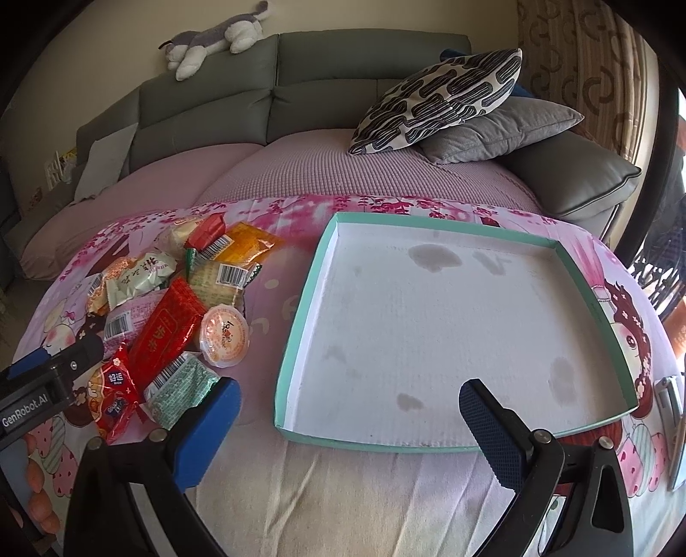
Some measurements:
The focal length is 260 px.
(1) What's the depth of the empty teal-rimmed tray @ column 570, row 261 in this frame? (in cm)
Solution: 23.0 cm.
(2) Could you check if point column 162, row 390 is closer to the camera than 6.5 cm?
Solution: No
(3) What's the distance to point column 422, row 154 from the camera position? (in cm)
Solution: Around 46.6 cm.
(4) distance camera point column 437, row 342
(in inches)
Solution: Depth: 7.7 in.
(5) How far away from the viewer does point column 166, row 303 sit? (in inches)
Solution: Looks like 7.3 in.
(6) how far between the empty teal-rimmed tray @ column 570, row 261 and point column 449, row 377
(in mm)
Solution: Around 226 mm, point to point.
